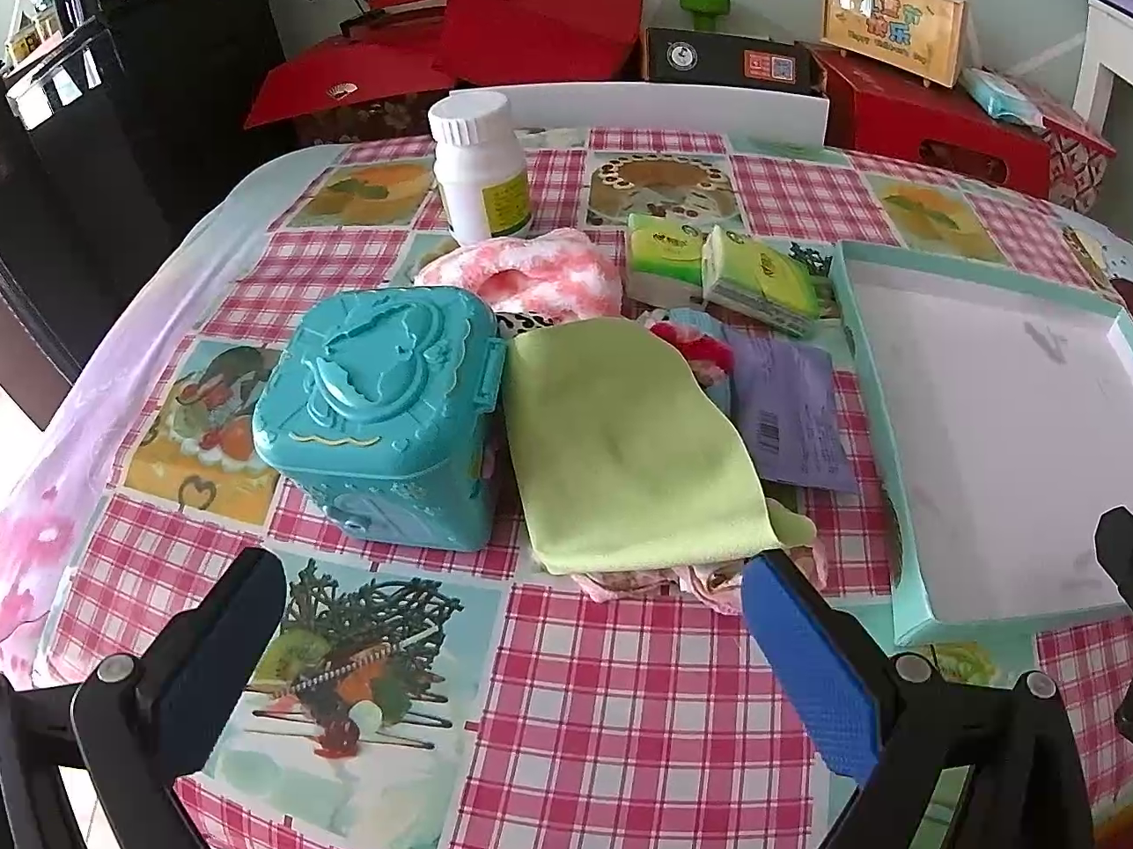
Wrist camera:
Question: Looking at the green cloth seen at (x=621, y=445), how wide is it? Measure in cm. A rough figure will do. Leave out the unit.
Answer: 8

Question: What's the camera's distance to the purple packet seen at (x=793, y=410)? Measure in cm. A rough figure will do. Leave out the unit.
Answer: 22

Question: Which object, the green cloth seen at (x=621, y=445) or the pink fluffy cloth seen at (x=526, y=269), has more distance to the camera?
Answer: pink fluffy cloth

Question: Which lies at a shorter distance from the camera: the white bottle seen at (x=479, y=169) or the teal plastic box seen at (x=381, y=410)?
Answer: teal plastic box

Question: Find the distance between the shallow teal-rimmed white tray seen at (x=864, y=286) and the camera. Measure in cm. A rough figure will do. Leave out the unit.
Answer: 28

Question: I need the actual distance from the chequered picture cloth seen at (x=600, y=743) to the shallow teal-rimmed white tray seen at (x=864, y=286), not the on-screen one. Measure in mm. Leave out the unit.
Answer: 294

